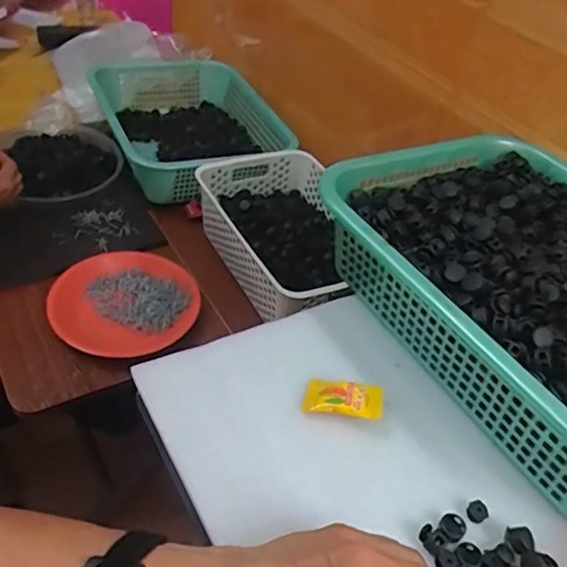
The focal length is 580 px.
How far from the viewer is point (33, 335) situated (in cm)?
73.9

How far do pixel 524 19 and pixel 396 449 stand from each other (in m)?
0.512

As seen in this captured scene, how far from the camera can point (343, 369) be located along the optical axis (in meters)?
0.483

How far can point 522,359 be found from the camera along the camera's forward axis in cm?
40.1

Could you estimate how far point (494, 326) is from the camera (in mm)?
414

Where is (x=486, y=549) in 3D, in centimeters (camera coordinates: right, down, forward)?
(13.6, 17.8, 38.7)

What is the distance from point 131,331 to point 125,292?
77mm

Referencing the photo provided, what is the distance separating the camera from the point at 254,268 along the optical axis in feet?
2.581

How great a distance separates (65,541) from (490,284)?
34.3 centimetres

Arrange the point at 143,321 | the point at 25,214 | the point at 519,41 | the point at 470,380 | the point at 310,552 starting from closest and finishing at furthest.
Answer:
the point at 310,552 < the point at 470,380 < the point at 519,41 < the point at 143,321 < the point at 25,214

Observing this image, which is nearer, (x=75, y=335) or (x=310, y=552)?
(x=310, y=552)

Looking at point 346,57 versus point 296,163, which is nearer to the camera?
point 296,163

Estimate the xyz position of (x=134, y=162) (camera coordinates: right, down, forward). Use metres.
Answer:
(-0.237, -0.192, 0.917)

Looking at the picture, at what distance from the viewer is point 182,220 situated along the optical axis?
98.8cm

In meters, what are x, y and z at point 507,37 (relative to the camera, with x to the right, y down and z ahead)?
(0.265, -0.291, 0.684)

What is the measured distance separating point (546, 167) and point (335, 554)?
0.502m

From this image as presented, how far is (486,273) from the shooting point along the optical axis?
18.14 inches

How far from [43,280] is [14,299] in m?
0.046

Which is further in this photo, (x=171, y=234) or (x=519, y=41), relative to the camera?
(x=171, y=234)

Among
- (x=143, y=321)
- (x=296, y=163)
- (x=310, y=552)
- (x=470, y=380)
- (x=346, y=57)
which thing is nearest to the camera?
(x=310, y=552)

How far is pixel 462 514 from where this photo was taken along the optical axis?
40.3 cm

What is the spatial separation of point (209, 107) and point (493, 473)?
108.6 cm

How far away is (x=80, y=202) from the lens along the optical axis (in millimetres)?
928
